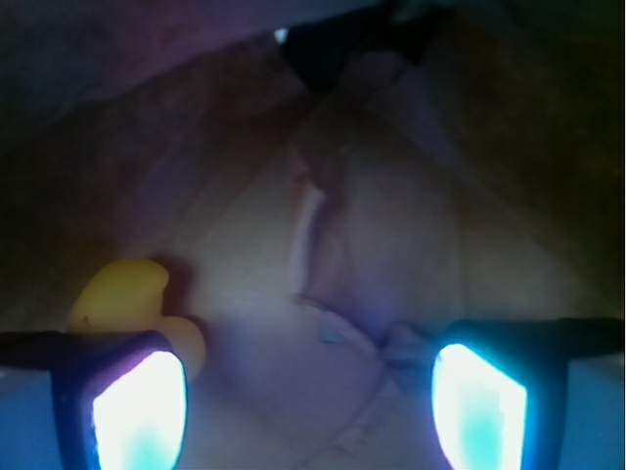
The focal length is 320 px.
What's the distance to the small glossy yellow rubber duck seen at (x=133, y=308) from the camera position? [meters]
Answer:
roughly 0.076 m
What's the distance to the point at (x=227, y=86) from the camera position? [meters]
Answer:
roughly 0.082 m
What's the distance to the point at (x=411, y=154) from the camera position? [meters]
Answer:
roughly 0.084 m
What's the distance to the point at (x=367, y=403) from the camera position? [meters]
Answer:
roughly 0.081 m
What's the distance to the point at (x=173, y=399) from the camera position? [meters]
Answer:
roughly 0.073 m
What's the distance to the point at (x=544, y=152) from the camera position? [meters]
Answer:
roughly 0.074 m
